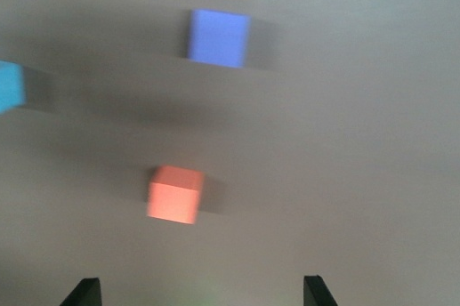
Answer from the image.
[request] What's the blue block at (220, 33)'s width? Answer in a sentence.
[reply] A gripper closing on the blue block at (220, 33) needs an opening of about 6.8 centimetres.
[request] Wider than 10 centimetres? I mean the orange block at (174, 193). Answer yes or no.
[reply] No
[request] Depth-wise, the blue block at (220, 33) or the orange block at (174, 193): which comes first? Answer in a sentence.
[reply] Out of the blue block at (220, 33) and the orange block at (174, 193), closest to the camera is the blue block.
